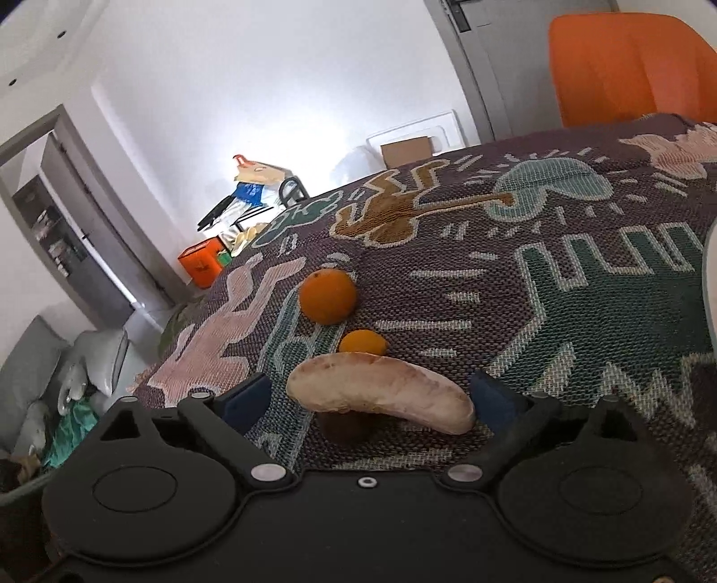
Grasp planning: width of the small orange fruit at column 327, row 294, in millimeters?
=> approx. 41 mm
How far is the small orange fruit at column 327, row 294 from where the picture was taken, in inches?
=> approx. 8.8 in
